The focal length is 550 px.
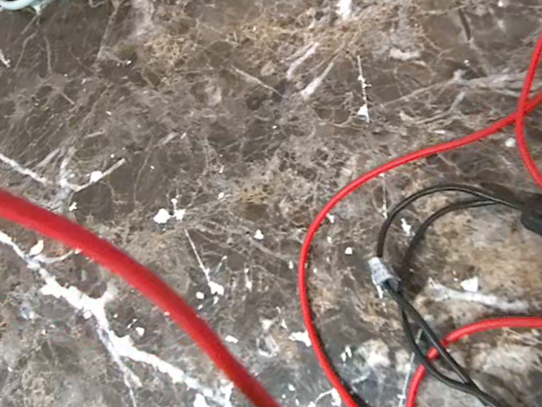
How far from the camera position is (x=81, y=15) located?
0.407 metres

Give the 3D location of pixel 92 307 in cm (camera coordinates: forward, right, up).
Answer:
(34.0, -9.6, -5.4)

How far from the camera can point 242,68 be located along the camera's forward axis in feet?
1.023

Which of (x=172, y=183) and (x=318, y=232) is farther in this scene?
(x=172, y=183)

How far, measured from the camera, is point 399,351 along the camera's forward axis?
23.0cm

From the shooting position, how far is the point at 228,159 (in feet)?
1.000

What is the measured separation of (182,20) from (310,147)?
12.9cm

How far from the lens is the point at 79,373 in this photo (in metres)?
0.336

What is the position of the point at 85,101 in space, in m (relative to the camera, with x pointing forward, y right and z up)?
(0.383, -0.116, 0.064)

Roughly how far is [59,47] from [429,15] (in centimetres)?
27.5

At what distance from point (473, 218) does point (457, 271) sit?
0.022 meters

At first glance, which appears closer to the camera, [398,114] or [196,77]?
[398,114]

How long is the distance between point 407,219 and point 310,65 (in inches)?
3.82

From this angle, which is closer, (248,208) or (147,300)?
(248,208)

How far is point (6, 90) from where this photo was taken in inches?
17.21

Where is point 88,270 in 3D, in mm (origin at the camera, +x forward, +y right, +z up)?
(349, -102, -35)

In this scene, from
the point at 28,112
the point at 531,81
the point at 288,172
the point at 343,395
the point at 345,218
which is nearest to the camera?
the point at 531,81

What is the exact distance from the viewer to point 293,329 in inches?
10.33

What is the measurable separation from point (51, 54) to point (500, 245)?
33.9cm

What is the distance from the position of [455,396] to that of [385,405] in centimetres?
3.0

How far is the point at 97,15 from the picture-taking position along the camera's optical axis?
1.303 feet

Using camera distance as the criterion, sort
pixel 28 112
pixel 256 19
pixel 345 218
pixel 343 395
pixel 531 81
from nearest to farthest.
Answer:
1. pixel 531 81
2. pixel 343 395
3. pixel 345 218
4. pixel 256 19
5. pixel 28 112

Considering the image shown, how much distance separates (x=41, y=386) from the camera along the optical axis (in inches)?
13.82
